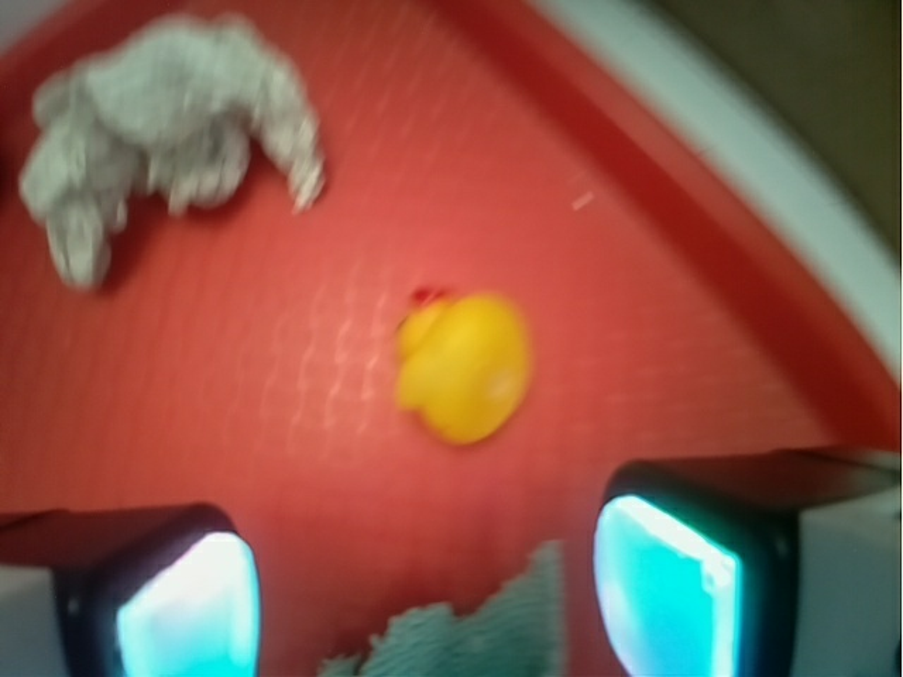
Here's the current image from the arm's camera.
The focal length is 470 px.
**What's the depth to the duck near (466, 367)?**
3.7 inches

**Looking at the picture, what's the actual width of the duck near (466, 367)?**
1.2 inches

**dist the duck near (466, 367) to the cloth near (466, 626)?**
2.3 inches

